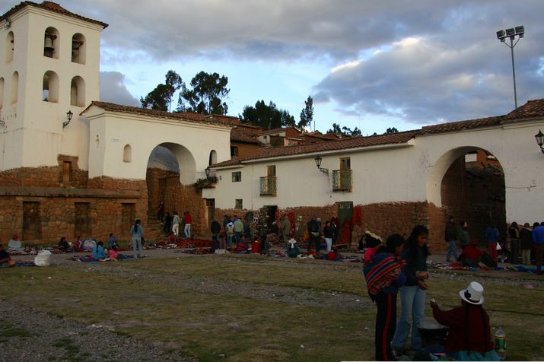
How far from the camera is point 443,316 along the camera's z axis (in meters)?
5.40

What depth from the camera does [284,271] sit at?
1424 centimetres

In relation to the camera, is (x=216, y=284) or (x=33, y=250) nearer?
(x=216, y=284)

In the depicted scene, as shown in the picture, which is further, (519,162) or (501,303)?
(519,162)

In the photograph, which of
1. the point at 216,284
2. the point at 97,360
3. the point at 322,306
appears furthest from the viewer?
the point at 216,284

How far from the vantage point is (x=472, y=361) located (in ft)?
16.3

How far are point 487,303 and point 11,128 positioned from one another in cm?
2658

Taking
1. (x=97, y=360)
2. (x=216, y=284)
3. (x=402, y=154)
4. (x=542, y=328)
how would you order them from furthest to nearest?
1. (x=402, y=154)
2. (x=216, y=284)
3. (x=542, y=328)
4. (x=97, y=360)

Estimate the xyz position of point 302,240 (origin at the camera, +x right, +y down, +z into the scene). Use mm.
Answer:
(1445, 2838, 25049)

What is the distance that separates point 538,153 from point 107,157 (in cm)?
1999

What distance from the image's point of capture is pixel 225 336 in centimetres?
661

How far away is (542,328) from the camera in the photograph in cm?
716

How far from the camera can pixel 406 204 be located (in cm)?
2148

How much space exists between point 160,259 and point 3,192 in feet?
29.8

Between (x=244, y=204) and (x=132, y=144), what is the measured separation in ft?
22.6

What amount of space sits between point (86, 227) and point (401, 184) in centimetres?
1495

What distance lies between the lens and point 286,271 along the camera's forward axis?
14.4 m

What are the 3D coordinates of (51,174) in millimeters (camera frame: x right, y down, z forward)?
(-11787, -345, 28080)

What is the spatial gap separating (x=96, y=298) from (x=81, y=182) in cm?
2077

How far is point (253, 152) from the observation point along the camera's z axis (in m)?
38.5

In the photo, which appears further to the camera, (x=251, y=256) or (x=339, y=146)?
(x=339, y=146)

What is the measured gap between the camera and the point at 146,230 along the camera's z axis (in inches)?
1104

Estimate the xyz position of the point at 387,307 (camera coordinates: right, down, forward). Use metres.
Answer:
(1.20, 1.31, 5.47)
